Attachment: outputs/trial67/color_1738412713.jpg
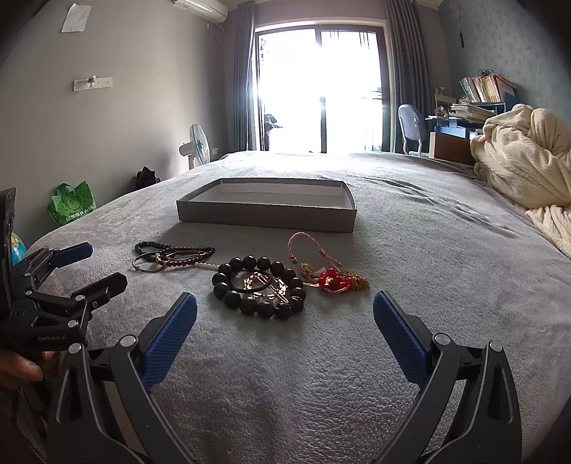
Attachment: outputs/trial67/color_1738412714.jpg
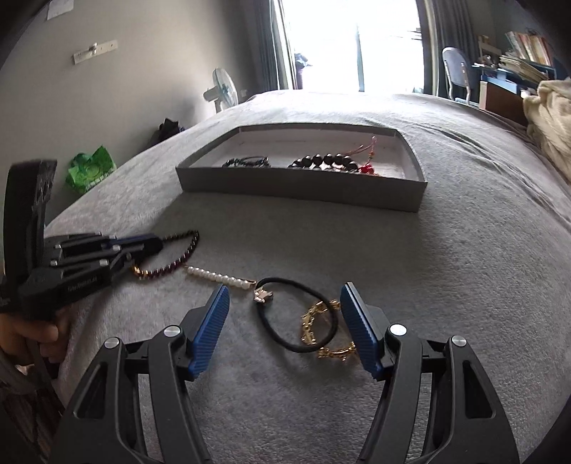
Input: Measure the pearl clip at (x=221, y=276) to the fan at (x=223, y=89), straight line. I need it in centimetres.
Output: 187.6
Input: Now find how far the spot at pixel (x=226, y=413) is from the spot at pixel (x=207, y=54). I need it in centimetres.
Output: 237.3
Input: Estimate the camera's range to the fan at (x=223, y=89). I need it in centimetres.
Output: 149.3
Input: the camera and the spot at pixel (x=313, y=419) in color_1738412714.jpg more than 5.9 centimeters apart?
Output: yes
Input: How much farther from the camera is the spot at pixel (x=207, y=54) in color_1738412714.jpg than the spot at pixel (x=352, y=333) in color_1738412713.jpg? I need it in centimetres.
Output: 132.5
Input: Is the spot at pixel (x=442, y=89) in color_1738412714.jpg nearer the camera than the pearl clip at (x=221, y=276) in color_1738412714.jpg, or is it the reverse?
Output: pearl clip at (x=221, y=276) in color_1738412714.jpg
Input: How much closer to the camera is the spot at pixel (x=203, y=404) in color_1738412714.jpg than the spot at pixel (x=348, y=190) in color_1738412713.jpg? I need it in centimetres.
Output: 33.1
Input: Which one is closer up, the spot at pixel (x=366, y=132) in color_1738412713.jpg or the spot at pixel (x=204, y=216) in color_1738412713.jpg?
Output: spot at pixel (x=204, y=216) in color_1738412713.jpg
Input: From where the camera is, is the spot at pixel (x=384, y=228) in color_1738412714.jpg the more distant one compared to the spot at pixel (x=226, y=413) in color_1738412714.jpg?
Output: yes
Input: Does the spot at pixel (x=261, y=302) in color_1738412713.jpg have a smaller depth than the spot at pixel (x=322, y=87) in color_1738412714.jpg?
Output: yes
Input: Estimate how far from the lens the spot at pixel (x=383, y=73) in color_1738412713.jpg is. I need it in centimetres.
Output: 189.4
